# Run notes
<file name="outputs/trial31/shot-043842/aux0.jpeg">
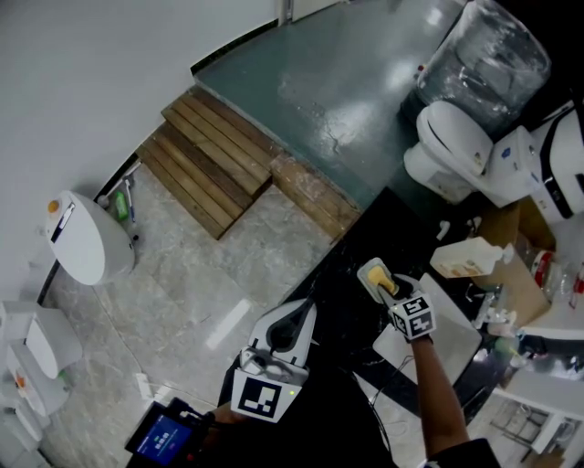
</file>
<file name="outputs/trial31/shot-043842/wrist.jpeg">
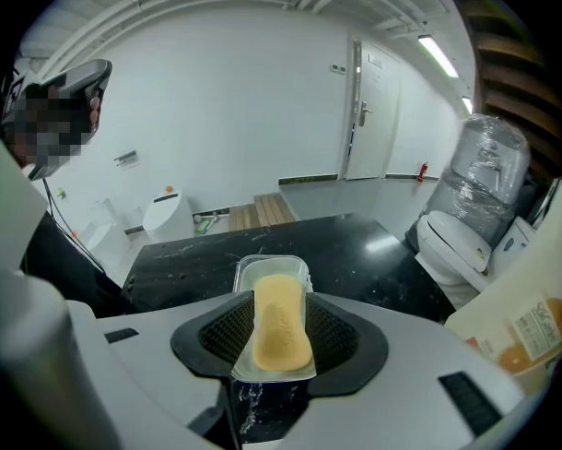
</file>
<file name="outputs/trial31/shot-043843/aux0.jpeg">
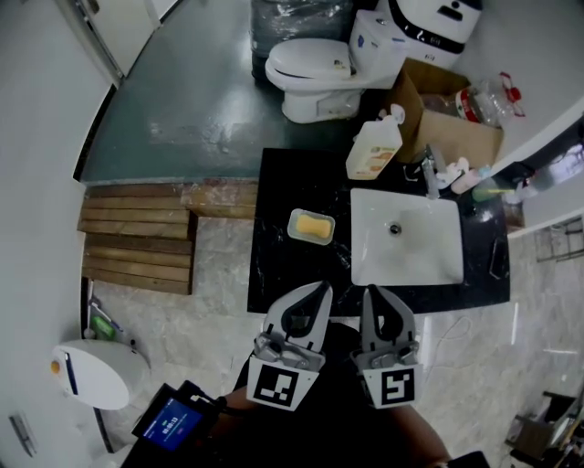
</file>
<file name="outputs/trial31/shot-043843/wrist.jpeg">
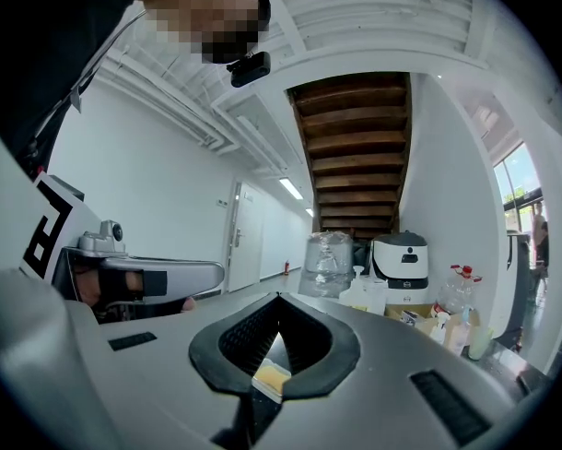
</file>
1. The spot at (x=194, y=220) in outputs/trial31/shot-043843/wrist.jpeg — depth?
1.68 meters
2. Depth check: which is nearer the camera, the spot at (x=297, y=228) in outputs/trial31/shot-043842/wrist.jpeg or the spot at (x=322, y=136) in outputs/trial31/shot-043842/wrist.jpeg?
the spot at (x=297, y=228) in outputs/trial31/shot-043842/wrist.jpeg
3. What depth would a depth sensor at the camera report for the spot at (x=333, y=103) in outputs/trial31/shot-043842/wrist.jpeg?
1.30 meters
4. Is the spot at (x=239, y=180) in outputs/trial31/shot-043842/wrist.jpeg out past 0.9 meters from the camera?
yes
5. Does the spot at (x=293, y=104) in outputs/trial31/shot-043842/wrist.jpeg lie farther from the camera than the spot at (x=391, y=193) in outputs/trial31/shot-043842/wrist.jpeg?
no
